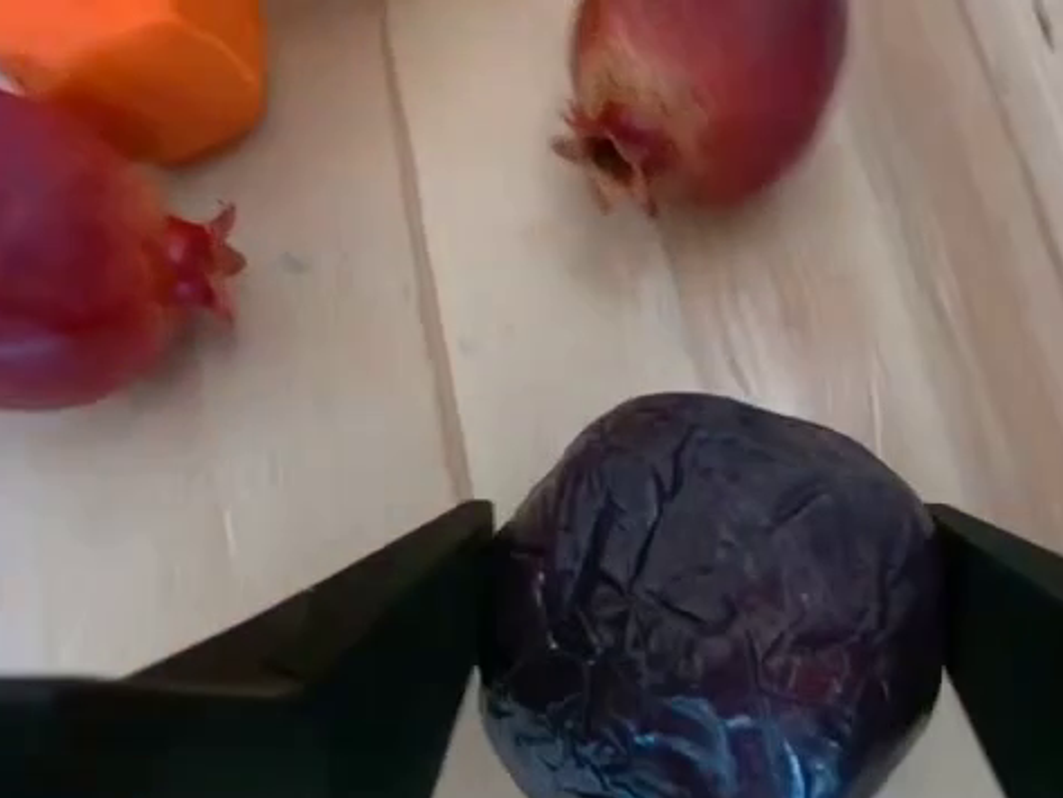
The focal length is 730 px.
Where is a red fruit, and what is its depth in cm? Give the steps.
Pixel: (64, 273)
Edge pixels: (80, 127), (80, 403)
Span in pixels = 403 - 127 = 276 px
Actual span ~ 3.9 cm
Depth = focal length * actual span / span in pixels = 730 * 3.9 / 276 = 10.3 cm
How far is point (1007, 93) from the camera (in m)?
0.151
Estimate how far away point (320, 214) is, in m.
0.137
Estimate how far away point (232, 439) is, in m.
0.128
